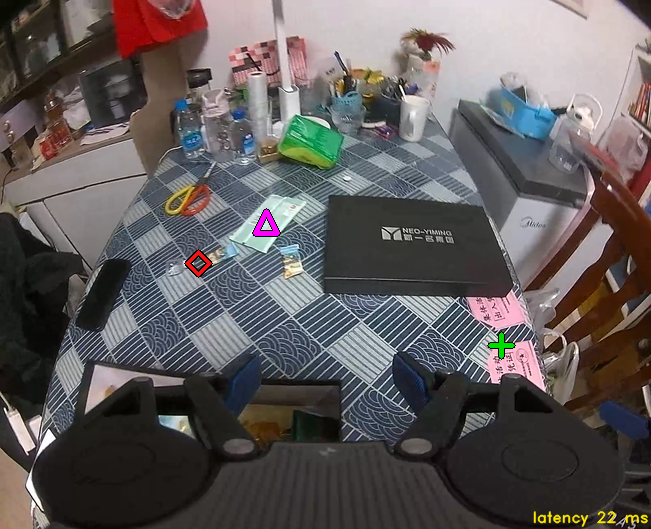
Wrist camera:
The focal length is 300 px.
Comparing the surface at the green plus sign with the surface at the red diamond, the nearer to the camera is the surface at the green plus sign.
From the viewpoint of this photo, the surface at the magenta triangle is 57.0 cm away.
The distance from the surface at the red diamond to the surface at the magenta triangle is 15.2 cm.
